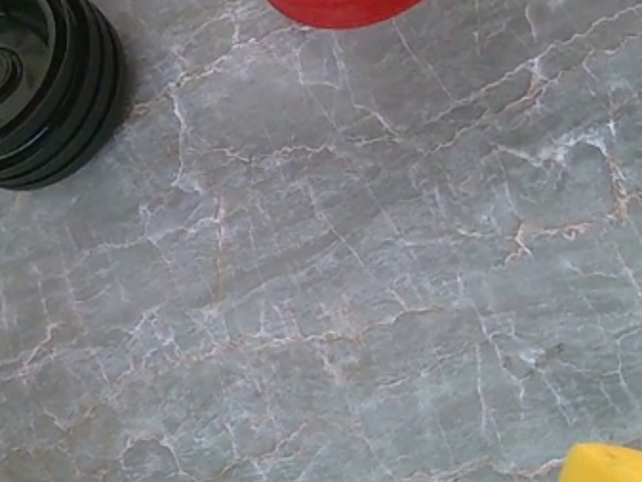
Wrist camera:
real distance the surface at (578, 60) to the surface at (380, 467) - 14.9 cm
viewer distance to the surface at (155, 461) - 27.6 cm
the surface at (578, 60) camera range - 25.6 cm
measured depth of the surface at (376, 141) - 27.2 cm
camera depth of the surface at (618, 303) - 23.9 cm
